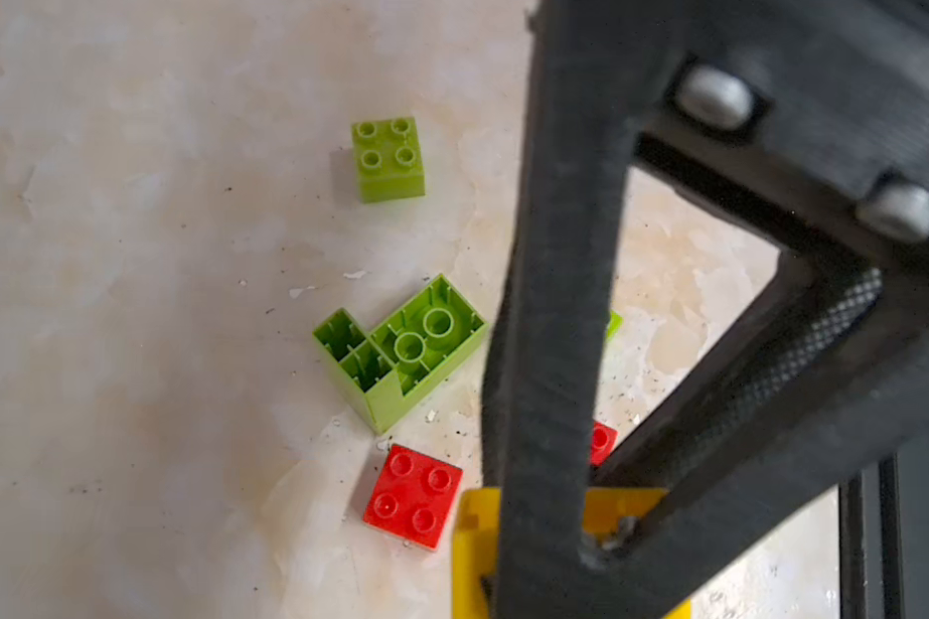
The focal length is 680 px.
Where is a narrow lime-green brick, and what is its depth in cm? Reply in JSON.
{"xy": [388, 151], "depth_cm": 32.7}
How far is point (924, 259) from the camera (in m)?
0.073
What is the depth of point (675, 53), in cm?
6.2
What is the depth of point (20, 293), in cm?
29.6
